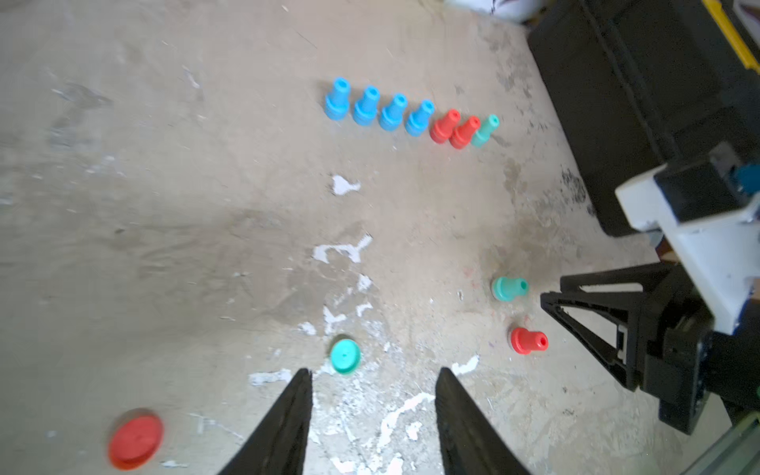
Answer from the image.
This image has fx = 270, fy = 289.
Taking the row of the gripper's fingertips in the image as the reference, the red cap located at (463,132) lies above it.
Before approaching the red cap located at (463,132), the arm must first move 4.3 in to the right and 1.7 in up.
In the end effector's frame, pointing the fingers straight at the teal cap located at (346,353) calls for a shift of 1.0 in to the left and 4.1 in down.
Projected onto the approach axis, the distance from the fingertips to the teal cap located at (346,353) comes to 4.0 in.
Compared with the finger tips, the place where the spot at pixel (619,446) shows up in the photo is lower.
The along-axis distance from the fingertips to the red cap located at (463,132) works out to 11.6 in.
